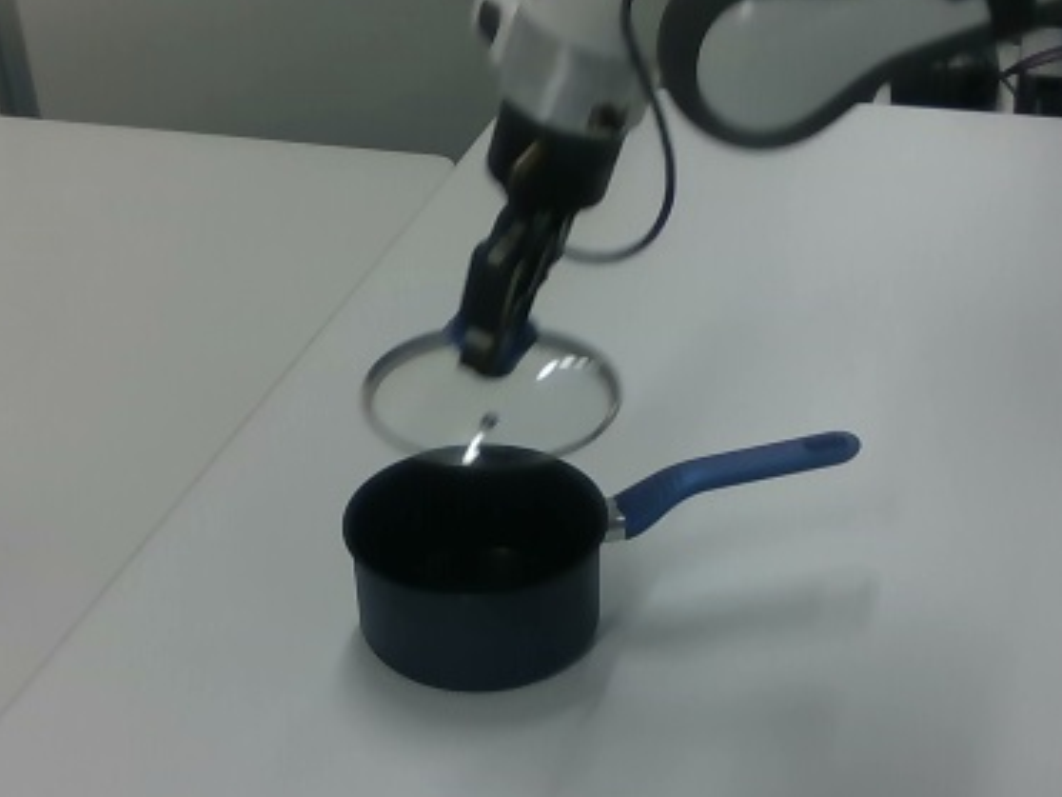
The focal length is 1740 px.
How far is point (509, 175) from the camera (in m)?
1.00
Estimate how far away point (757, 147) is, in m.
0.87
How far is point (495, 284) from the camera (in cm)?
100.4
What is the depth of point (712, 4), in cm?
82.5
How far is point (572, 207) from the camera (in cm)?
100.1
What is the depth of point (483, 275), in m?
1.00
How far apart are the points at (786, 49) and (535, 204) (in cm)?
21.3
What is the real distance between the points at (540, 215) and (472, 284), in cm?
5.6
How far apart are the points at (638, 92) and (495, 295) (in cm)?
13.9
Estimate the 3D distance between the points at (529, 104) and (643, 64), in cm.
6.6
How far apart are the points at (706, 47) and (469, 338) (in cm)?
27.9
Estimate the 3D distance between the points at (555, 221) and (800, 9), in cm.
26.2
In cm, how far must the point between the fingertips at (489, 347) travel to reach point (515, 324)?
2.9
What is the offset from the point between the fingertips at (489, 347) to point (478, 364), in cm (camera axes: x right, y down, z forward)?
-0.9, 1.5, -3.9
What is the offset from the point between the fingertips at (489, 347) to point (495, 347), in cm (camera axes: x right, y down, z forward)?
0.2, 0.5, -4.3
